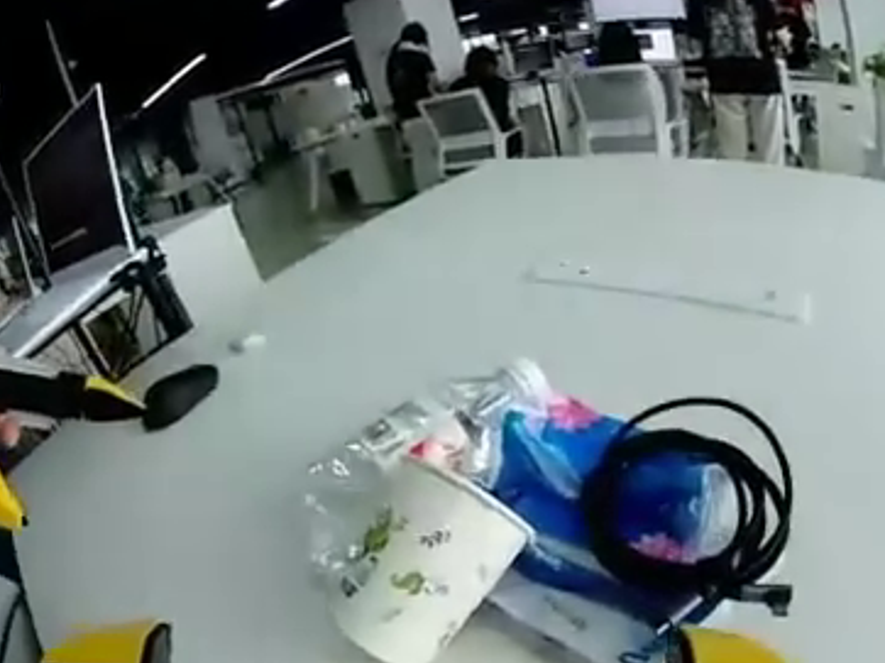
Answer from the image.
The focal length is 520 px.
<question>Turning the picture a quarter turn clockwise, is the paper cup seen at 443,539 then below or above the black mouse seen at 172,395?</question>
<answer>Below</answer>
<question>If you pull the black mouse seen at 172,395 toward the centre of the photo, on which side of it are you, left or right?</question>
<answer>Right</answer>
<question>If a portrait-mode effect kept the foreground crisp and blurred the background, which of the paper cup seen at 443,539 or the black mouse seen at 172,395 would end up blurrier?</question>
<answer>The black mouse</answer>
